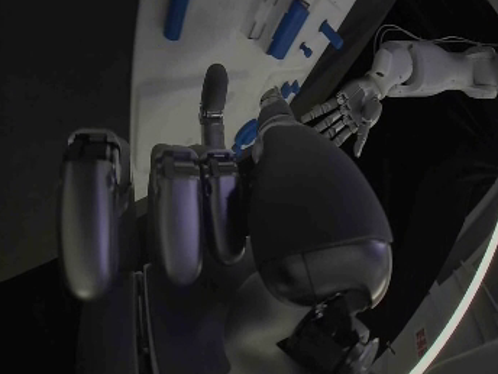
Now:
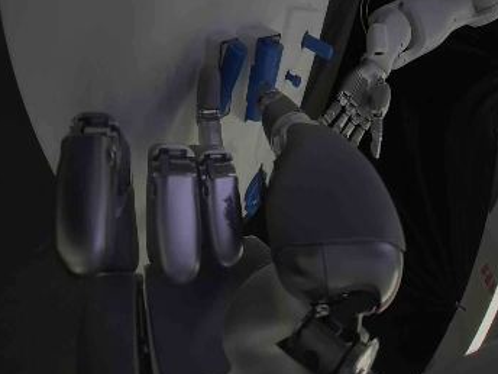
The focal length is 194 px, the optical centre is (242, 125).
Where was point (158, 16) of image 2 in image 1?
out of view
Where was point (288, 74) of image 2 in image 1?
[303, 45]
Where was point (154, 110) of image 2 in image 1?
[212, 2]
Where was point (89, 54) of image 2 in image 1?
out of view
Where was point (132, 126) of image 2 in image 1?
[195, 4]
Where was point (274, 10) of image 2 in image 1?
out of view
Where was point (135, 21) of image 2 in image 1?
out of view
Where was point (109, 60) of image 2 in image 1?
out of view
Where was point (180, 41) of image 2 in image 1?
out of view
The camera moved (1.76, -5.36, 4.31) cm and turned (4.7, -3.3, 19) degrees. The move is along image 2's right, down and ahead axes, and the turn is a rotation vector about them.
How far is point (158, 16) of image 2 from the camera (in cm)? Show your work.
Same point in image 1: out of view, so can't triangulate
Depth by eye ~ 9.9 cm
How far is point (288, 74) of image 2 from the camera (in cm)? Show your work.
Same point in image 1: (303, 45)
Lens distortion: too large to triangulate
Depth by eye ~ 25.9 cm
